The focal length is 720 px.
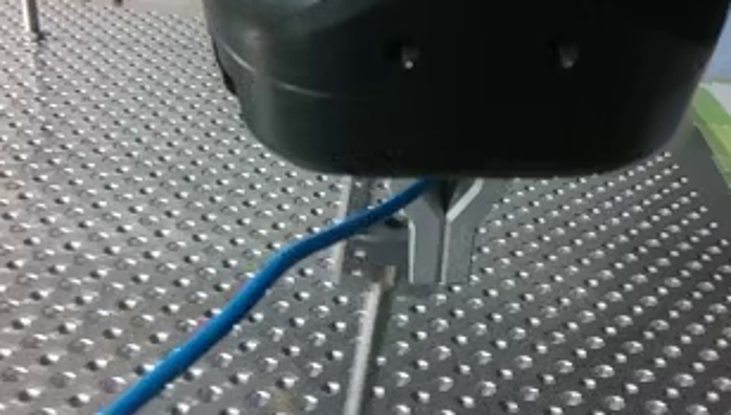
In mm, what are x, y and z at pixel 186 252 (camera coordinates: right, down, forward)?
(-95, 24, 384)

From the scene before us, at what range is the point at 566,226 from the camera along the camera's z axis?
1.483 feet

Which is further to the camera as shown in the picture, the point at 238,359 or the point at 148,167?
the point at 148,167

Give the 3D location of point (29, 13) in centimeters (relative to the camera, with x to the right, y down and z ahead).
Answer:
(-26.9, -15.6, 59.4)

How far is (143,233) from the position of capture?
1.293 ft

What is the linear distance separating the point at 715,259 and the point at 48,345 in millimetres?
376

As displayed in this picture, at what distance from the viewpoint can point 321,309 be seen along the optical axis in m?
0.360

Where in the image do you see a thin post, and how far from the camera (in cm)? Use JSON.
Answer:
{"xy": [357, 397], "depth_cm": 24.1}

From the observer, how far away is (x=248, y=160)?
1.567 feet

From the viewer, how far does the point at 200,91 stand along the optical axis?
1.821 ft

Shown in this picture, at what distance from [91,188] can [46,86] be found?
5.76 inches

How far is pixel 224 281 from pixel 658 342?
225mm

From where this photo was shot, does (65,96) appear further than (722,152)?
No

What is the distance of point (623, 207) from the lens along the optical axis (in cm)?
48.1

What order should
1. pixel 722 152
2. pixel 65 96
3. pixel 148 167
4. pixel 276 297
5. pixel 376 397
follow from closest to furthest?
pixel 376 397 < pixel 276 297 < pixel 148 167 < pixel 65 96 < pixel 722 152

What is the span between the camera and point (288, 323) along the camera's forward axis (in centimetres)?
34.7

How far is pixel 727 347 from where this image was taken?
0.369 m

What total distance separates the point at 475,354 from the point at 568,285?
0.279 ft
